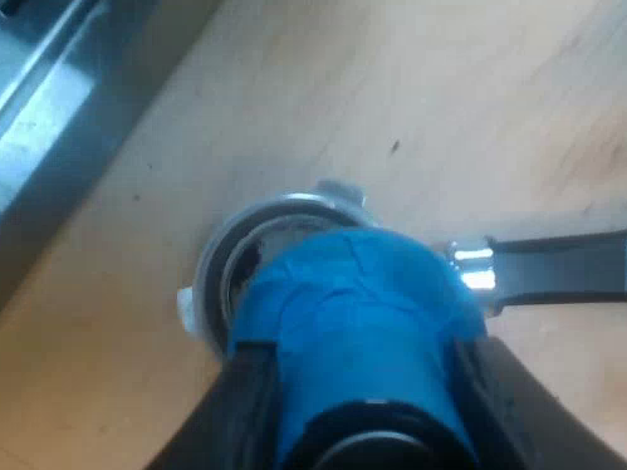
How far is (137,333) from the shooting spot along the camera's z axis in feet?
0.80

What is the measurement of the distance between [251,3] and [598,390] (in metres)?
0.18

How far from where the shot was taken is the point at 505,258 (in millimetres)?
236

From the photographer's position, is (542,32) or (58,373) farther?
(542,32)

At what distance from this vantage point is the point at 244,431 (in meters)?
0.09

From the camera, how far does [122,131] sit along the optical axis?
0.777ft

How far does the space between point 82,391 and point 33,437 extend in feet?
0.06

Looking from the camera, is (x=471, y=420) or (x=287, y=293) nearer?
(x=471, y=420)

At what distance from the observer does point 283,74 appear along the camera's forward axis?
261 millimetres

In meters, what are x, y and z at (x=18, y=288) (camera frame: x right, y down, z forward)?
(-0.092, 0.017, 0.242)

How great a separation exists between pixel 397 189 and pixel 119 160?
93mm

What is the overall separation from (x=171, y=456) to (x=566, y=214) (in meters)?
0.21

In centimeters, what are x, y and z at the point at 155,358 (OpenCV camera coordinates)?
(-5.0, 3.9, 24.4)

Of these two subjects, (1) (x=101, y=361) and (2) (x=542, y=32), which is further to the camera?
(2) (x=542, y=32)

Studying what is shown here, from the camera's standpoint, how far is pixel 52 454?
0.24 meters

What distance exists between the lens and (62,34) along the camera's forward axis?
0.660 feet

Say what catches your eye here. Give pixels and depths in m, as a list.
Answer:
- blue tamper (353, 307): 0.117 m
- holder (265, 239): 0.224 m
- wooden table (449, 59): 0.267 m
- espresso machine (33, 73): 0.199 m

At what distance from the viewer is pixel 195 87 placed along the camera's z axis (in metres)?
0.26
